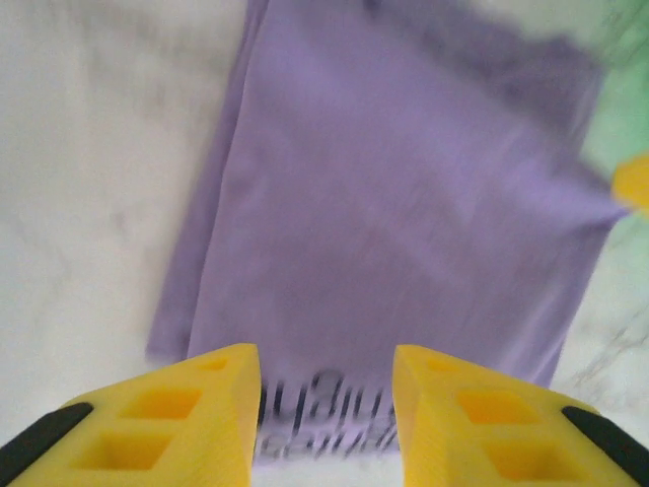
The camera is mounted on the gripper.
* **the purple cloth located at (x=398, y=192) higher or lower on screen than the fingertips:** Higher
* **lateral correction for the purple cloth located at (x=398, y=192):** Right
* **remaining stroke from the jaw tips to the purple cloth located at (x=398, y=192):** 10.4 cm
